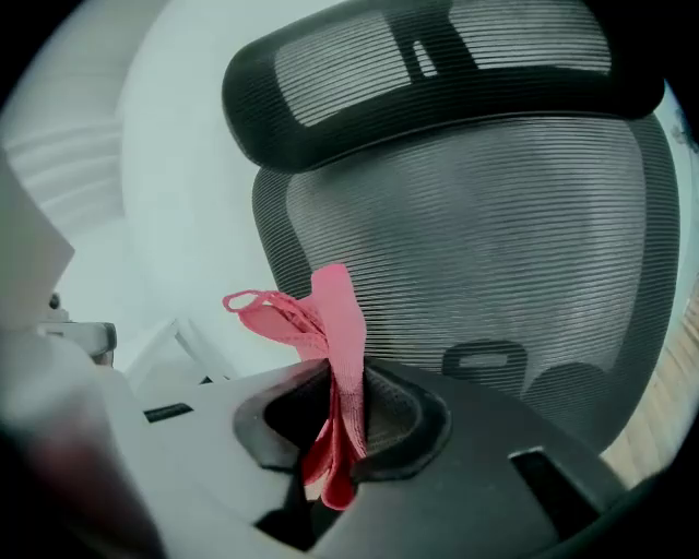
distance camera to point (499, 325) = 0.100 m.
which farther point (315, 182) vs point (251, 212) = Point (251, 212).
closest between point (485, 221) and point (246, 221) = Point (485, 221).
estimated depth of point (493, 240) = 0.096 m.
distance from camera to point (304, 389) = 0.068 m.
